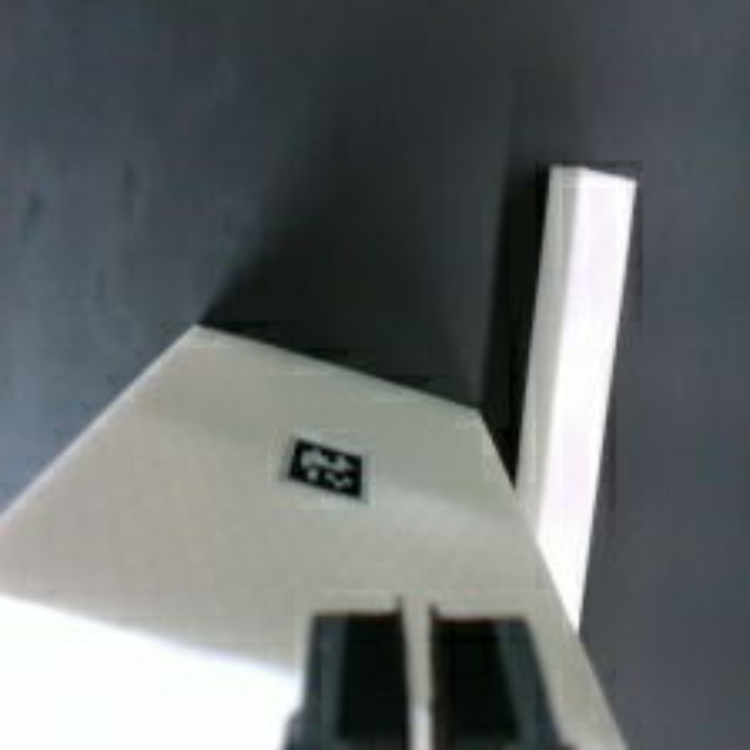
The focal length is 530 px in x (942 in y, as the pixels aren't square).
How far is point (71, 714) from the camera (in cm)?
9.2
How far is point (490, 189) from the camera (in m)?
0.214
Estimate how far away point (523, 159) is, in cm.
21.3
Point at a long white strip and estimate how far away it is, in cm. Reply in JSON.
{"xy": [580, 373], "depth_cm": 19.3}
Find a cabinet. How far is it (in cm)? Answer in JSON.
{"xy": [236, 473], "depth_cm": 13.6}
